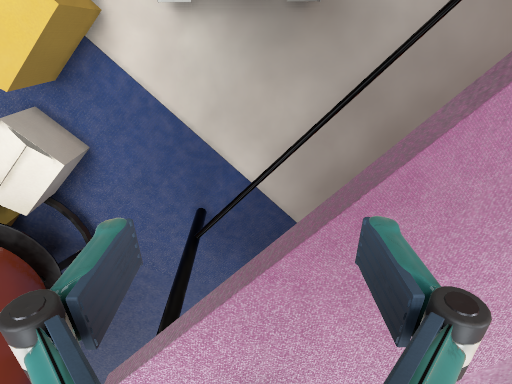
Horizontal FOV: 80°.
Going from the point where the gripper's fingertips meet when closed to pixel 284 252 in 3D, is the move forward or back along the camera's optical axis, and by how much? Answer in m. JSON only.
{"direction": "forward", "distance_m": 0.376}

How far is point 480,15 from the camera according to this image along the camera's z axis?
3.469 feet

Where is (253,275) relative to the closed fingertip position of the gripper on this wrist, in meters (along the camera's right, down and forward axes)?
(-0.001, 0.126, 0.402)

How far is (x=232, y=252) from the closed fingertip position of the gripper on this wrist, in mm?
1419

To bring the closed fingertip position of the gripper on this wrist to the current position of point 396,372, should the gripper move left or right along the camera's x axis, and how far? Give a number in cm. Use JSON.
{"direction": "right", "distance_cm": 3.5}

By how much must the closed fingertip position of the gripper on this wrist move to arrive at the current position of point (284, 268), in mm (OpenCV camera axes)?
(51, 108, 380)

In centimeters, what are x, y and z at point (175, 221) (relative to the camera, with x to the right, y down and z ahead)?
(-37.8, 13.9, 143.4)

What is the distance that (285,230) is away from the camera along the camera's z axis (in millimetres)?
1462

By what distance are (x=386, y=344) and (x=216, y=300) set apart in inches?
13.77

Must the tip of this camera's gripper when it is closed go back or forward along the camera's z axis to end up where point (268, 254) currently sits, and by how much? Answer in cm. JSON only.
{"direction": "forward", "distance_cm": 41.1}

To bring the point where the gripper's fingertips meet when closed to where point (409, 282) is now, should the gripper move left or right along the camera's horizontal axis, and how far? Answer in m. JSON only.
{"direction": "right", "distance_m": 0.051}

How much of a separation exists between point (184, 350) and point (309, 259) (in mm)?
328

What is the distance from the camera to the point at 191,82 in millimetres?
1154

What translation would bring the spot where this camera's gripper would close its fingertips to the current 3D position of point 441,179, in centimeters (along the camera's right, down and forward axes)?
(27.0, -3.9, 30.4)

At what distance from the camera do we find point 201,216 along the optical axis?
1341mm

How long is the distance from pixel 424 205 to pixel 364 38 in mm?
858

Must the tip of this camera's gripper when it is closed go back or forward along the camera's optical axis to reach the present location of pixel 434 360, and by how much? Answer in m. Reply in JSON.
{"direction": "back", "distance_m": 0.062}

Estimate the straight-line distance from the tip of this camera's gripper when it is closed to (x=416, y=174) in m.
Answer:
0.382

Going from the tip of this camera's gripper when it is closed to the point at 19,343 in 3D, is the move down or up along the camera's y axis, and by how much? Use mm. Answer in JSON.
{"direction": "down", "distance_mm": 20}

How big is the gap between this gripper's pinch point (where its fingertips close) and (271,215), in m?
1.292
